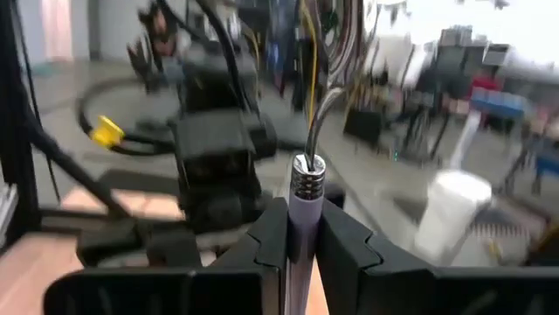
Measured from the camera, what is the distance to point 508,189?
3828mm

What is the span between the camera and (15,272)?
18.97 inches

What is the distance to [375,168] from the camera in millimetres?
3703

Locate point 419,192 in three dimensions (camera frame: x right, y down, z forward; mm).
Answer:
(1630, 387, 3245)

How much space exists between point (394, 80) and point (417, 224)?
2823 millimetres

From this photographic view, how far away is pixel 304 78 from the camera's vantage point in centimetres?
128.4

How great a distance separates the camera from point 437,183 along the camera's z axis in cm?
211.9

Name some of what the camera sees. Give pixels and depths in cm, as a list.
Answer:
- lilac handle (304, 210): 8.9 cm
- ribbed silver collar (307, 178): 8.6 cm

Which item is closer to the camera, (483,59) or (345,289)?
(345,289)

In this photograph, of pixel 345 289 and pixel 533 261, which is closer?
pixel 345 289

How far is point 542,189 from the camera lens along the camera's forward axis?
392.5cm

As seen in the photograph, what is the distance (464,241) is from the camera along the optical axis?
2497 millimetres

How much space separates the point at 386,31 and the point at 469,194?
3.49 metres

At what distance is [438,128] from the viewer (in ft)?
14.26

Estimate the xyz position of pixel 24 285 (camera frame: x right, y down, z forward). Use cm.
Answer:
(-41.5, 20.7, 46.2)

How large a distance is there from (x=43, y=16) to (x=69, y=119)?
2.13 metres

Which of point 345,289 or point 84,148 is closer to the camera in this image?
point 345,289

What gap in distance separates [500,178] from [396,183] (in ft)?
6.50
